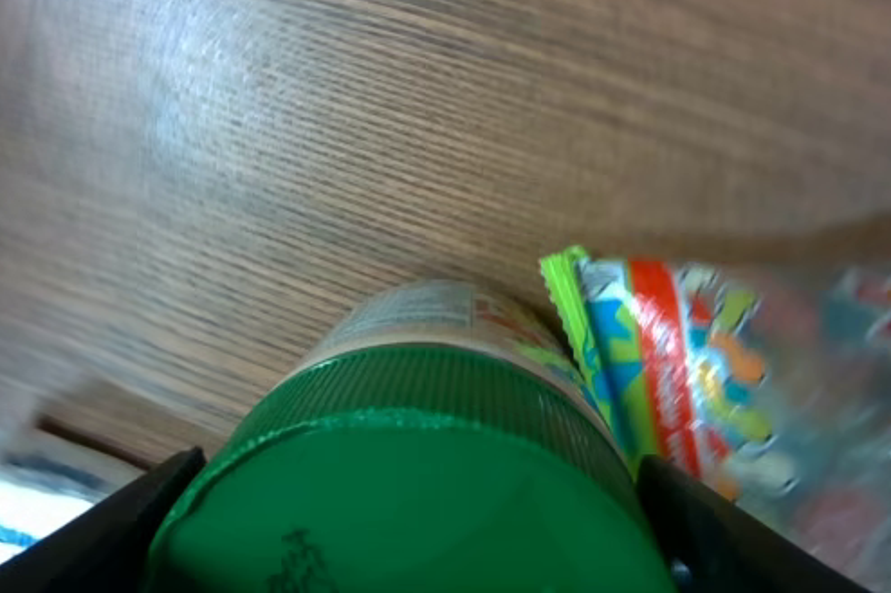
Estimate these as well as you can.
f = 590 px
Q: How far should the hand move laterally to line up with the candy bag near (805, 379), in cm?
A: About 7.3 centimetres right.
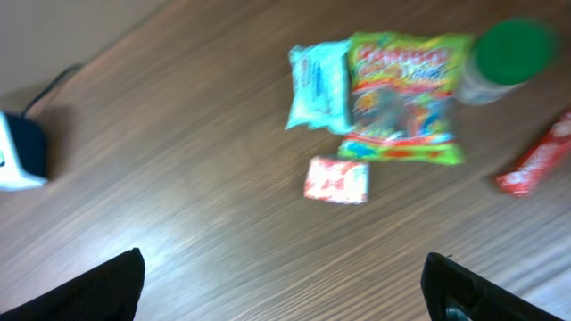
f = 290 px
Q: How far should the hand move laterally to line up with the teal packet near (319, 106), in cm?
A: About 4.8 centimetres right.
